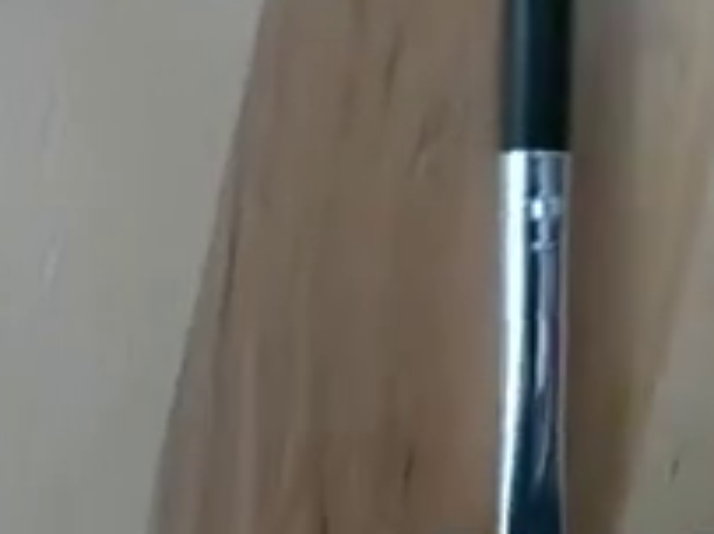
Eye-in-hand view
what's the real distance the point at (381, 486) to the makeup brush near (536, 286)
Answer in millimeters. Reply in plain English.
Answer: A straight line from the point at (381, 486) to the makeup brush near (536, 286) would be 22 millimeters long.
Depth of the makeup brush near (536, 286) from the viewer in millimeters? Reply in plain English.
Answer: The estimated depth of the makeup brush near (536, 286) from the camera is 92 millimeters.
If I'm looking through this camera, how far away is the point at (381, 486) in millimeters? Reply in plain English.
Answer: Looking through the camera, the point at (381, 486) is about 96 millimeters away.
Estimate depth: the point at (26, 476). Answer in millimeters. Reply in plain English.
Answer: The camera sees the point at (26, 476) at a depth of 101 millimeters.
